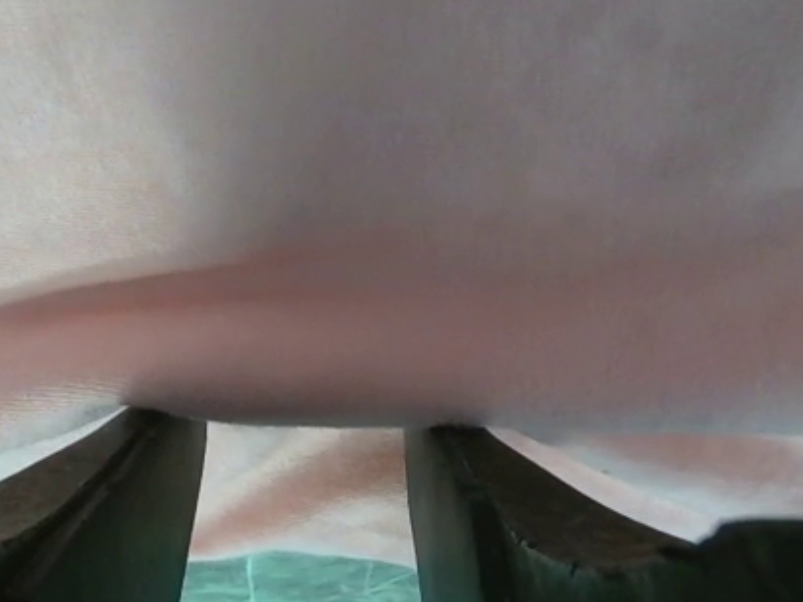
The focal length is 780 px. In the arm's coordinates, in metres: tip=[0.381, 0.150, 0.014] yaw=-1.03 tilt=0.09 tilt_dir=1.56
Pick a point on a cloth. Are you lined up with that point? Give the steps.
Cloth: pixel (296, 132)
Where the gripper would land: (302, 387)
Error right in the image ≈ 0.001 m
Error up in the image ≈ 0.060 m
Image right, in the arm's axes = (cos(yaw), sin(yaw)) = (cos(-1.03), sin(-1.03)) = (0.515, -0.857)
Image up, in the arm's axes = (-sin(yaw), cos(yaw)) = (0.857, 0.515)
Move = error right * image right + error up * image up = 0.001 * (0.515, -0.857) + 0.060 * (0.857, 0.515) = (0.052, 0.030) m
Target = tip + move = (0.381, 0.150) + (0.052, 0.030) = (0.433, 0.180) m
Distance to move = sqrt(0.052^2 + 0.030^2) = 0.060 m
Lined up (within 0.02 m)? 0.060 >= 0.02, so no
